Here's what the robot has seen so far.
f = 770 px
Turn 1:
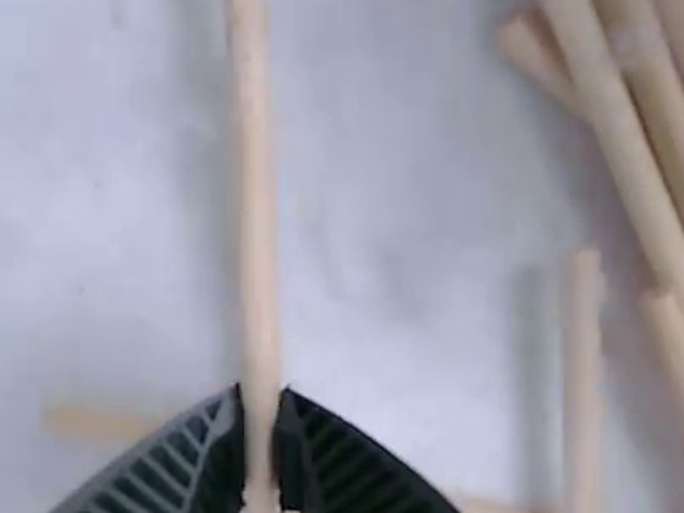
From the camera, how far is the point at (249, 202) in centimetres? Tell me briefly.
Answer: The depth is 11.6cm.
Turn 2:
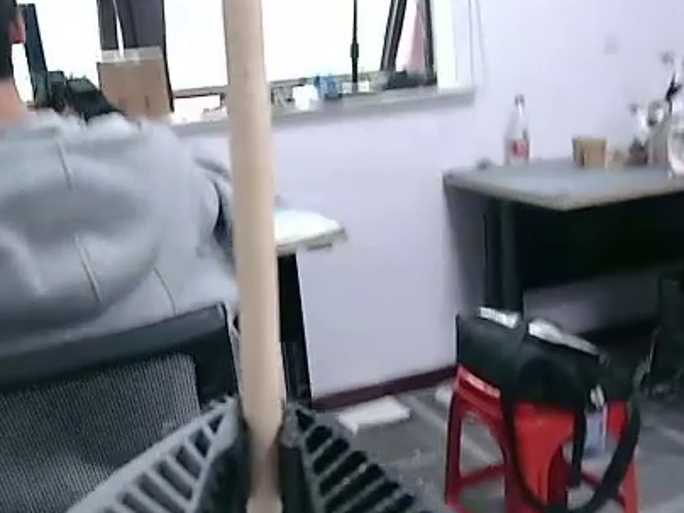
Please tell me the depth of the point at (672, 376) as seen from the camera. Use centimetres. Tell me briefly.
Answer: Close to 235.0cm.
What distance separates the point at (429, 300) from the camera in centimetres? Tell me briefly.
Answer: Somewhere near 256.3cm.
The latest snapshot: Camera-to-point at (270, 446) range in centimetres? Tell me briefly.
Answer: Estimated at 12.1cm.
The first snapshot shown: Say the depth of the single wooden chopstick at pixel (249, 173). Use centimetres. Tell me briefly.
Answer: 11.4cm or so.
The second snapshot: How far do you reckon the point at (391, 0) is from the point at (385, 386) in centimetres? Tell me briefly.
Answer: 123.7cm
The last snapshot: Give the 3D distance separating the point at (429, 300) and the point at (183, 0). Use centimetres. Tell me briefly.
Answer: It's about 120.8cm.
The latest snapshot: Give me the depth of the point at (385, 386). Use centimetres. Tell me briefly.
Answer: The point at (385, 386) sits about 255.8cm away.
